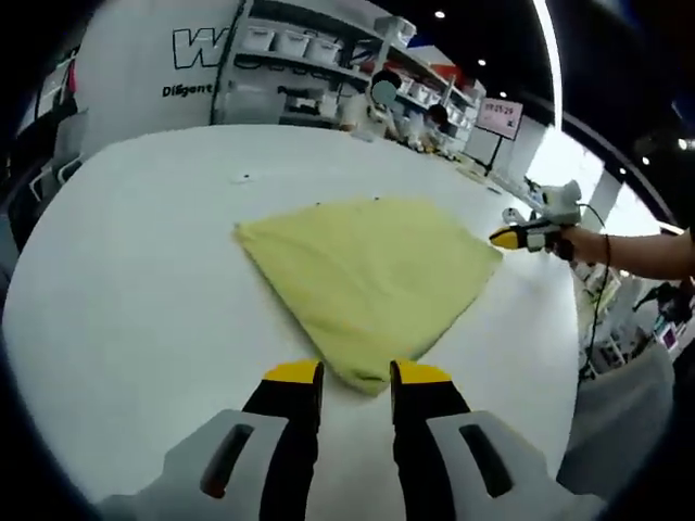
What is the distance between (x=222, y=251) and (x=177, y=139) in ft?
1.895

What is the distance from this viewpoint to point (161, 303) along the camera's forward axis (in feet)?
0.444

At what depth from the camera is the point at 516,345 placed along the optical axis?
20.5cm

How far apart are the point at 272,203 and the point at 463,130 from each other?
5.064 meters

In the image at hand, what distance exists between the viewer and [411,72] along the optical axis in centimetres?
257.5

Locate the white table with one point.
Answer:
(141, 281)

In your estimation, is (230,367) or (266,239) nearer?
(230,367)

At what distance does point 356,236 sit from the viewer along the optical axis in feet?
0.907

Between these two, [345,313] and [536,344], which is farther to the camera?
[536,344]

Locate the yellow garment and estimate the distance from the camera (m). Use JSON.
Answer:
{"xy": [363, 276], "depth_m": 0.223}

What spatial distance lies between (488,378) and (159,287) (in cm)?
30.2

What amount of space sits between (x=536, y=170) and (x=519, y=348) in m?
5.756

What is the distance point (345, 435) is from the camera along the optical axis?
11.1 cm

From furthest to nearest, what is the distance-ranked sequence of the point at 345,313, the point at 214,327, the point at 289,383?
the point at 345,313
the point at 214,327
the point at 289,383

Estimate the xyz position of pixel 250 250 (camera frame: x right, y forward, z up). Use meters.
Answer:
(-0.100, 0.209, 0.010)

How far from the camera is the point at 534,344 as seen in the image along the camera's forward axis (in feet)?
0.701

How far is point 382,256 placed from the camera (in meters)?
0.259

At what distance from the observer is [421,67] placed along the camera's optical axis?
2215 millimetres

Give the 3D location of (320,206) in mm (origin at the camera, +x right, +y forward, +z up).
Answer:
(-45, 312, 74)
